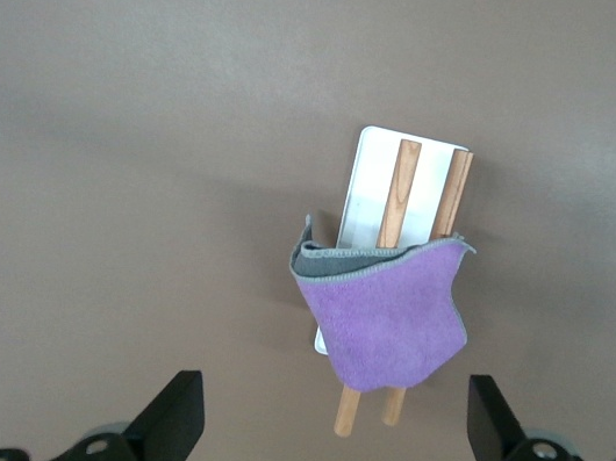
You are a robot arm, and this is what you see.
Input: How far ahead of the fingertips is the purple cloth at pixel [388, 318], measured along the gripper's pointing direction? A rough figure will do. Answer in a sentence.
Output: The fingertips would draw level with the purple cloth after a forward move of 164 millimeters.
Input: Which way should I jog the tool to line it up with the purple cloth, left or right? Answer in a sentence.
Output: Relative to the gripper, the purple cloth is on the right.
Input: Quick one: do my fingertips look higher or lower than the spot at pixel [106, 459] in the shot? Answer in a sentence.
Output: In the shot, the fingertips appear higher than the spot at pixel [106, 459].
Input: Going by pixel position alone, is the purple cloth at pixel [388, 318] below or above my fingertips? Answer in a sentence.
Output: In the frame, the purple cloth at pixel [388, 318] is above the fingertips.
